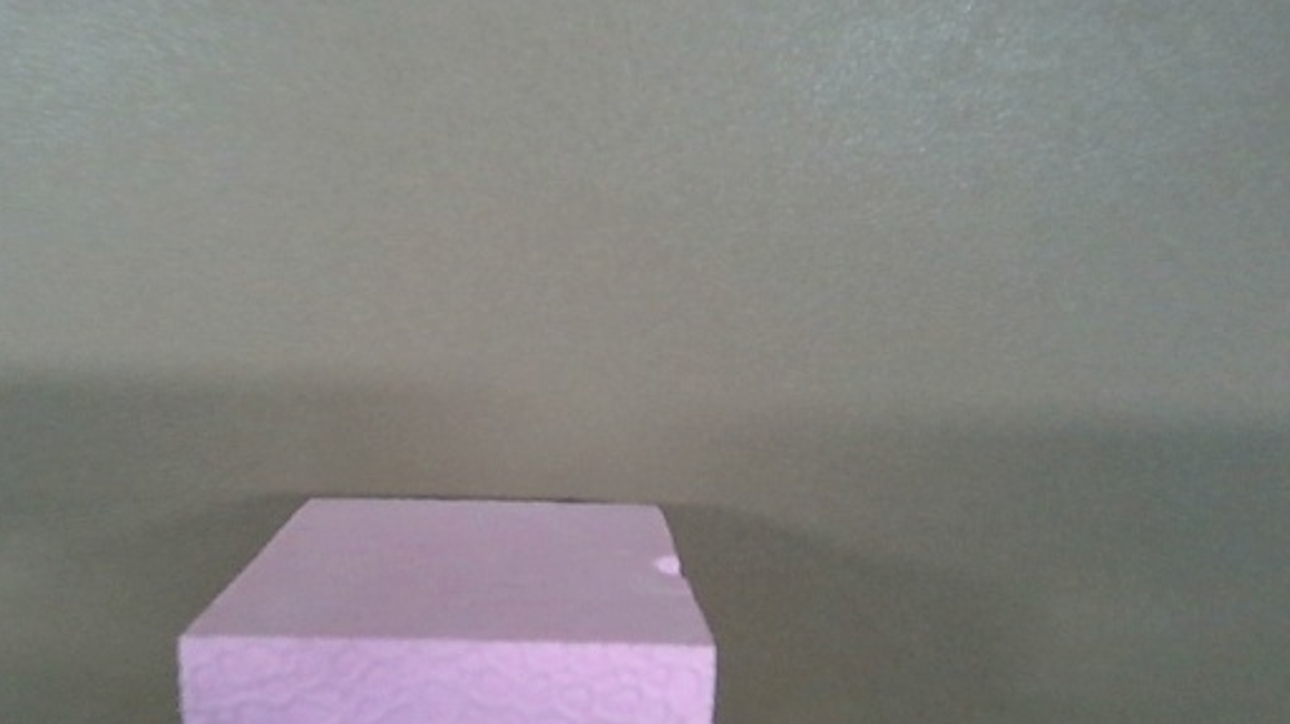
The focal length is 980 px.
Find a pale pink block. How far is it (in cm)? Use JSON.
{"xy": [423, 674], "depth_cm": 10.7}
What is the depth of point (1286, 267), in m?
0.178
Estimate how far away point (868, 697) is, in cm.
19.3
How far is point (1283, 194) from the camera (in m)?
0.176
